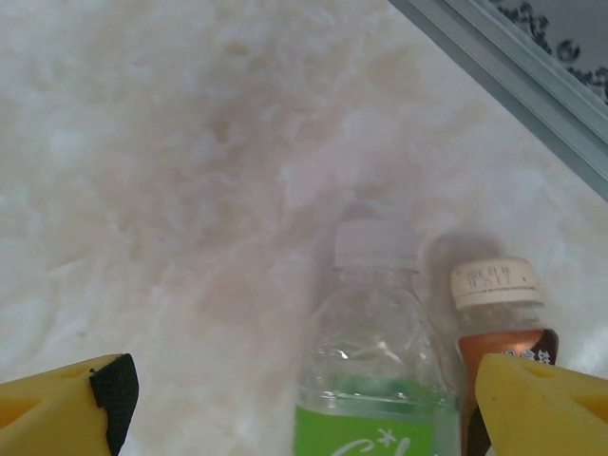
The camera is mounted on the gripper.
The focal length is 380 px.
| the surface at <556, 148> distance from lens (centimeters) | 18.5 |
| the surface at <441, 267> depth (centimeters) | 17.5 |
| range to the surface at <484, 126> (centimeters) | 18.5 |
